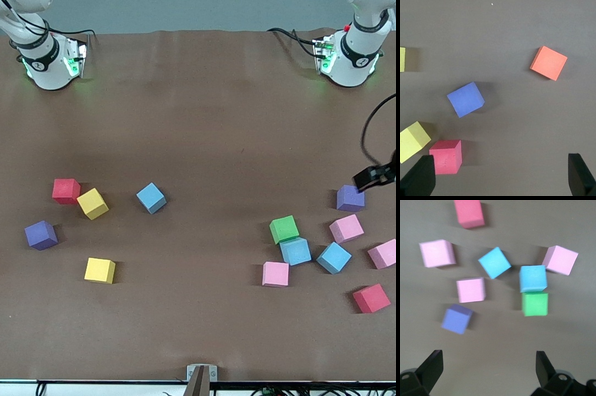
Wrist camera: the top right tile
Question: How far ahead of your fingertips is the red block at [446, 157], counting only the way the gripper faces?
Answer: roughly 34.6 cm

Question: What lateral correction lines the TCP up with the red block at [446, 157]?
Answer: left 15.0 cm

